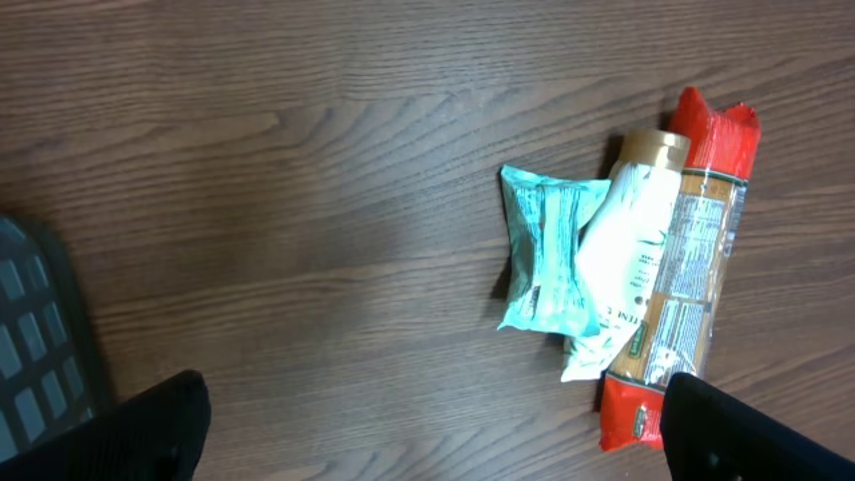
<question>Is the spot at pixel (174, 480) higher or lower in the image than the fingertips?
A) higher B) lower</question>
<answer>B)</answer>
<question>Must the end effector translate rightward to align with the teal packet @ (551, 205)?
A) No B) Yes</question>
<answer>B)</answer>
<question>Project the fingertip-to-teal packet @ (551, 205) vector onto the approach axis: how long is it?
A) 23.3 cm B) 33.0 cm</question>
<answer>A)</answer>
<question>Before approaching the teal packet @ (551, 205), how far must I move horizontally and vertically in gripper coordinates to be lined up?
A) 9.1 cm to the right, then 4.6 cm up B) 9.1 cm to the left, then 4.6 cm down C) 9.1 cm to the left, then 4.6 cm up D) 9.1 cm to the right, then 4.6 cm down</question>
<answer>D)</answer>
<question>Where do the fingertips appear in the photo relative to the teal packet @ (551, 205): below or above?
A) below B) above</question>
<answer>A)</answer>
